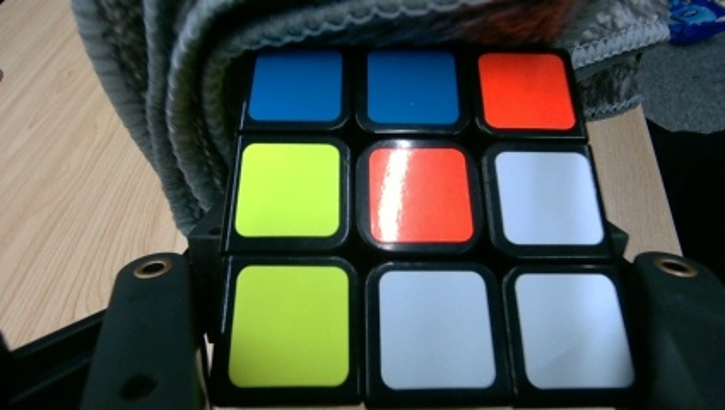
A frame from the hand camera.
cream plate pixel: no cream plate visible
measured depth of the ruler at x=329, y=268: ruler not visible
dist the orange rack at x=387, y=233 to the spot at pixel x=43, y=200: can't see any orange rack
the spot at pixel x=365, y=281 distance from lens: 0.069 meters
